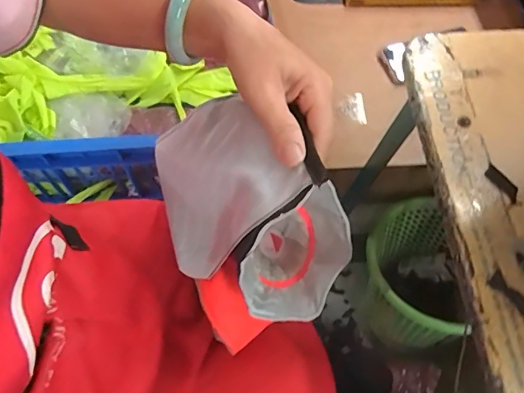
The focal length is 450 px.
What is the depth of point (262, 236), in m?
0.363
